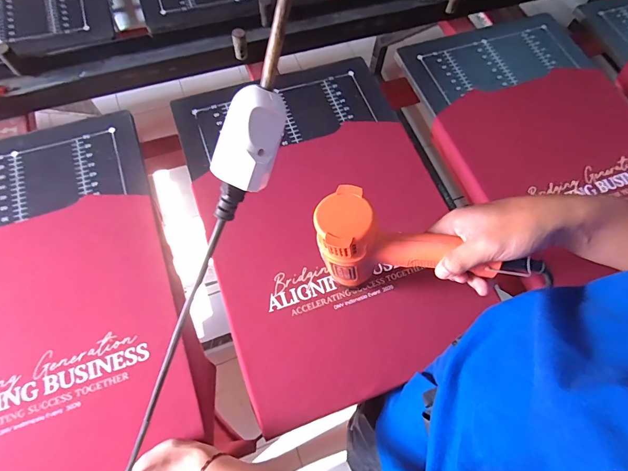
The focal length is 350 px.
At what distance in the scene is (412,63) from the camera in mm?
741

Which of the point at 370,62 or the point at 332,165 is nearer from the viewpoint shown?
the point at 332,165

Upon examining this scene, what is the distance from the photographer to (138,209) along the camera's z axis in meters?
0.58

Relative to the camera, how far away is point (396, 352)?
519 millimetres

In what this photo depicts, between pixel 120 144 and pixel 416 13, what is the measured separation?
0.68 metres

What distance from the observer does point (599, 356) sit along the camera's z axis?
0.26 m

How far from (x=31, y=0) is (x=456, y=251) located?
3.315 ft

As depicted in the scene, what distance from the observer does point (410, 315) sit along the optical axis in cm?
54.0

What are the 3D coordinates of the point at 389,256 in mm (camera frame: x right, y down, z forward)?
(81, 23, 379)

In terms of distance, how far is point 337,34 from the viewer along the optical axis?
2.434 feet

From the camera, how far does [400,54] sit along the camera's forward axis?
2.459 feet

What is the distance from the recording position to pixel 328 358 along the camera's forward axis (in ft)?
1.68

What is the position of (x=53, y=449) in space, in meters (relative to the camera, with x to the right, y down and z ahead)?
(-0.333, 0.274, 0.454)

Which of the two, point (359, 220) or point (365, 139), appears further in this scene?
point (365, 139)

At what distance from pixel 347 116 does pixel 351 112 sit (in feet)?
0.04

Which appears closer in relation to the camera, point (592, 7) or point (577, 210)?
point (577, 210)

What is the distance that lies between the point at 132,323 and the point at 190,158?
0.29 metres

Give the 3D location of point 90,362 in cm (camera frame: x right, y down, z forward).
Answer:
(-31.0, 17.6, 49.1)

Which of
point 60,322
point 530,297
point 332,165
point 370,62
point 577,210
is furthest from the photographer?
point 370,62

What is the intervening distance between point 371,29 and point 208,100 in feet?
1.25

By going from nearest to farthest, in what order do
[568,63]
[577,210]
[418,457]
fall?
[577,210], [418,457], [568,63]

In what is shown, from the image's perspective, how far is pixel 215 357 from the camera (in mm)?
1196

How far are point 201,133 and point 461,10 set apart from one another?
2.205ft
